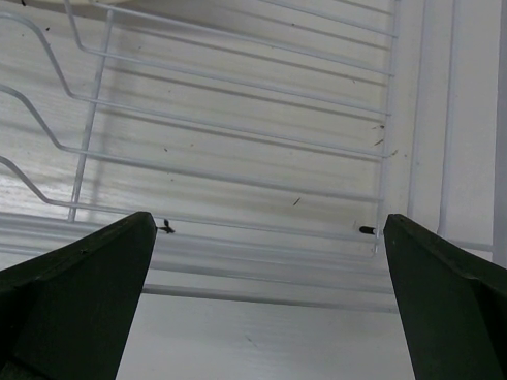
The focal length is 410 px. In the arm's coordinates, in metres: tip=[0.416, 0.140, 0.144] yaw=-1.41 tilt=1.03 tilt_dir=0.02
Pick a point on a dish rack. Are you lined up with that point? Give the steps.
Dish rack: pixel (236, 103)
Where the gripper would land if lowered straight down: (232, 224)
Offset right in the image ≈ 0.000 m
Offset up in the image ≈ 0.083 m
Image right, in the arm's axes = (cos(yaw), sin(yaw)) = (cos(-1.41), sin(-1.41)) = (0.160, -0.987)
Image up, in the arm's axes = (-sin(yaw), cos(yaw)) = (0.987, 0.160)
Move = offset right × image right + offset up × image up = 0.000 × (0.160, -0.987) + 0.083 × (0.987, 0.160) = (0.082, 0.013) m
Target = tip + move = (0.416, 0.140) + (0.082, 0.013) = (0.498, 0.153) m
Length of the move = √(0.082² + 0.013²) = 0.083 m
Lined up (within 0.02 m)? 0.083 ≥ 0.02, so no
